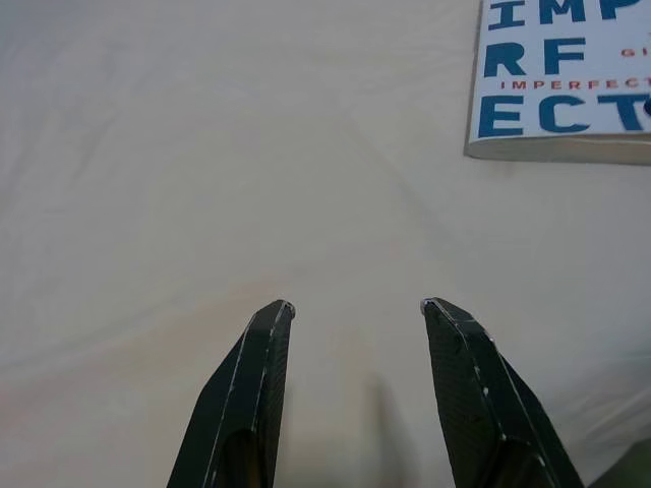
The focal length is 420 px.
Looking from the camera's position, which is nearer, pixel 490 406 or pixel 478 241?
pixel 490 406

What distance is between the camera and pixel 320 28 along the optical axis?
0.352m

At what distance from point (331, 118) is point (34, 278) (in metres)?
0.211

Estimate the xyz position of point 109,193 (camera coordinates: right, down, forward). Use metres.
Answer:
(-0.150, -0.035, 0.285)

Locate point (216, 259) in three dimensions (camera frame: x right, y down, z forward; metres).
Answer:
(-0.062, 0.008, 0.230)

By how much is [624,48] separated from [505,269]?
177mm

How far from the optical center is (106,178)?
0.295 metres

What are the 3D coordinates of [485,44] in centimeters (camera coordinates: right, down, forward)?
(11.1, -14.2, 29.2)

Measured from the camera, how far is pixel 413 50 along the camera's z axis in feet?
1.028

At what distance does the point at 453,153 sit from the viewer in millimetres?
253

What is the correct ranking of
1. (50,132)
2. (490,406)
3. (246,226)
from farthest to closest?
1. (50,132)
2. (246,226)
3. (490,406)

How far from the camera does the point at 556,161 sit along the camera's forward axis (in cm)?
23.9

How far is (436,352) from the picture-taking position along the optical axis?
0.322 feet

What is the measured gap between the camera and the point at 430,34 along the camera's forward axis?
319mm

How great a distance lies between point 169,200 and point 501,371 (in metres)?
0.240

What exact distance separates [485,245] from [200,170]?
186 mm

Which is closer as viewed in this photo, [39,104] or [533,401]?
[533,401]

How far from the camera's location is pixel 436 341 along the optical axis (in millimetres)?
98

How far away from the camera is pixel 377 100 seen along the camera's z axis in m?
0.289

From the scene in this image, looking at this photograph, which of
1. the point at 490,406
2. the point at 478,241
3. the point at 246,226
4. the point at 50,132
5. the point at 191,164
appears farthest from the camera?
the point at 50,132

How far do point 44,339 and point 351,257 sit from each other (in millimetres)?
168

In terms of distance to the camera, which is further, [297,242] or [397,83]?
[397,83]

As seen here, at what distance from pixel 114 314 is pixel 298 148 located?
0.147 m
